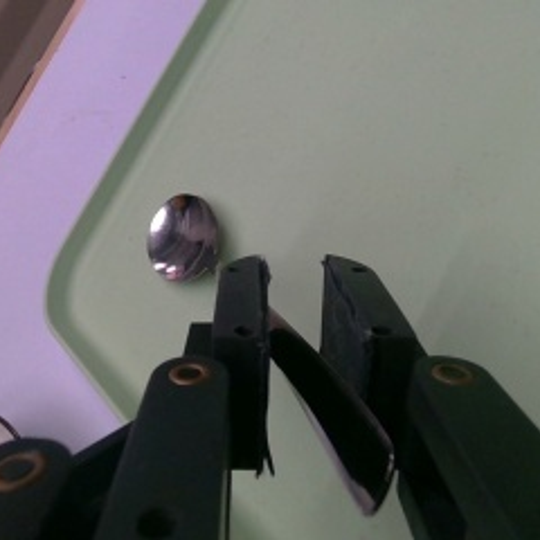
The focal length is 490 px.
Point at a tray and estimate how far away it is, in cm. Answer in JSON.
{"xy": [462, 142], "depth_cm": 14.8}
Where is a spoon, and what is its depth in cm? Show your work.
Position in the image: (185, 228)
Endpoints: (182, 194), (182, 280)
Size in pixels = 280 - 194 = 86 px
Physical size ~ 3.7 cm
Distance = focal length * physical size / size in pixels = 490 * 3.7 / 86 = 21.1 cm
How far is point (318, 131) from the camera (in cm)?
18.7
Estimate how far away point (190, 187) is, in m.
0.223
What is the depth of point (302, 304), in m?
0.163
